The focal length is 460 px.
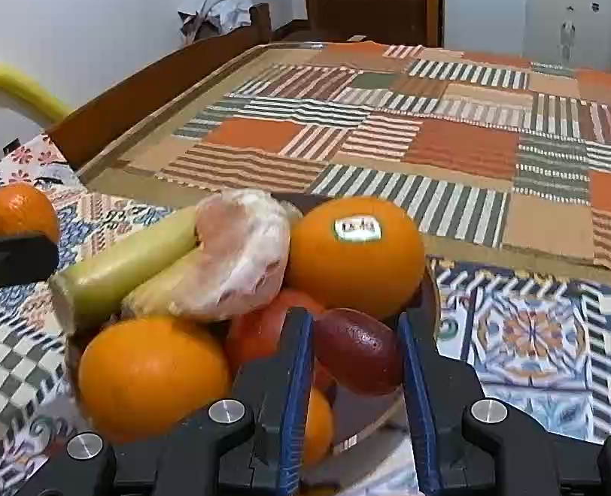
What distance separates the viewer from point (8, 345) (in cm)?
25.8

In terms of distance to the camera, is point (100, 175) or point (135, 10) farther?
point (135, 10)

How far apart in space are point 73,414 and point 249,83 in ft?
3.281

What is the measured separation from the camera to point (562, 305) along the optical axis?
23.1 cm

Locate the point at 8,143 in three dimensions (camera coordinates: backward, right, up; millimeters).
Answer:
(-1233, -951, 307)

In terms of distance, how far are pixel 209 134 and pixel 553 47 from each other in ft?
4.170

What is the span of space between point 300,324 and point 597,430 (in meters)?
0.156

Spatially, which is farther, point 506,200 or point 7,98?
point 7,98

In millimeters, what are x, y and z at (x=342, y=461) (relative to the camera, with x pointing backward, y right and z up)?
(-186, 14, -92)

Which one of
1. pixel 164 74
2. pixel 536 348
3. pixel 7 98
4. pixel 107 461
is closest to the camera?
pixel 107 461

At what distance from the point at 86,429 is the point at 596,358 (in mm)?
261

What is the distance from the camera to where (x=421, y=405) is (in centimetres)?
8.2

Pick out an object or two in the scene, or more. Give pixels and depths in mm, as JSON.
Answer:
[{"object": "dark red oval fruit", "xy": [357, 350], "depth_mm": 112}]

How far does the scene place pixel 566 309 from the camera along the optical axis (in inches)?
8.98

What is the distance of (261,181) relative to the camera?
28.70 inches

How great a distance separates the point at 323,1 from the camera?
260.1cm

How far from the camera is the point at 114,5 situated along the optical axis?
147.9 cm

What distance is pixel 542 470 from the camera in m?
0.060
